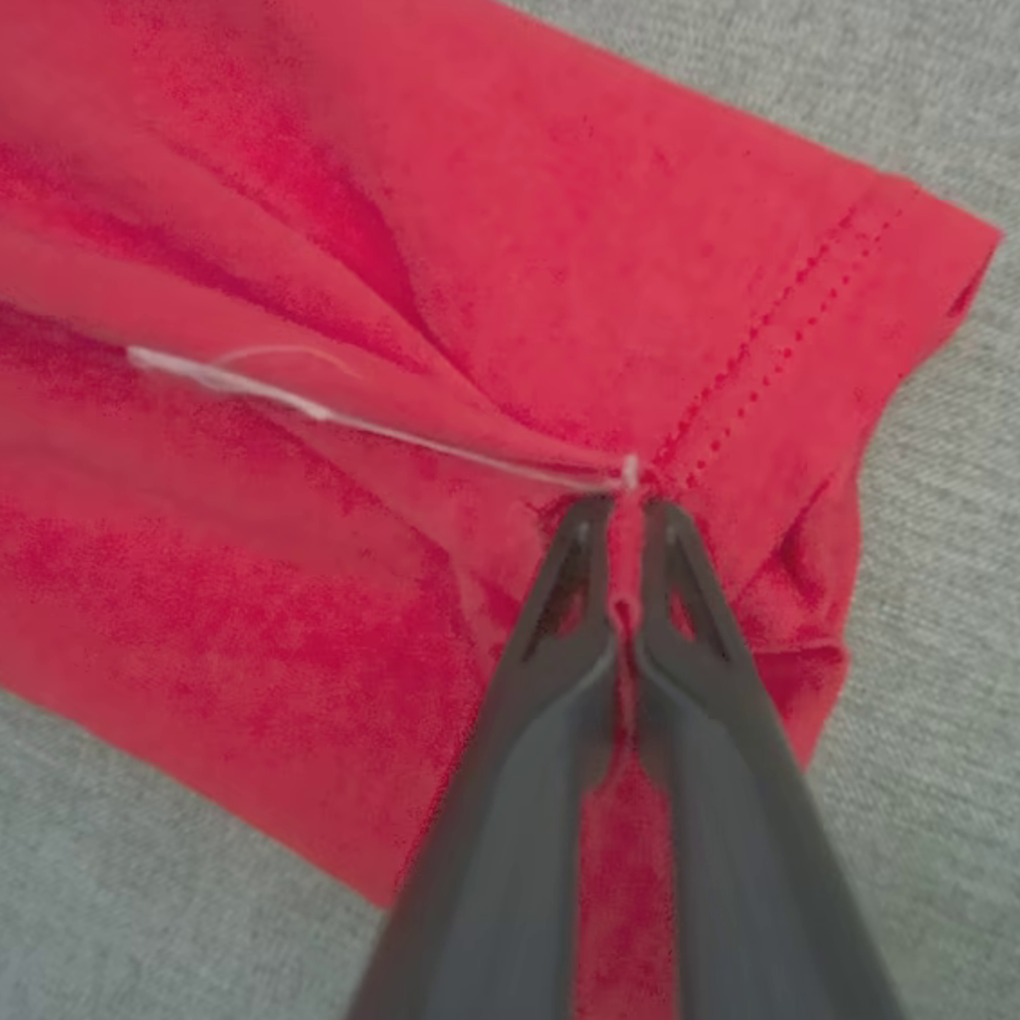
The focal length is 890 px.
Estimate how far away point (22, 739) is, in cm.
13.8
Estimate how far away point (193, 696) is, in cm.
12.9
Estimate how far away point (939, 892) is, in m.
0.118
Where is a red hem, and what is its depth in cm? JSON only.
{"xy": [774, 337], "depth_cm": 11.4}
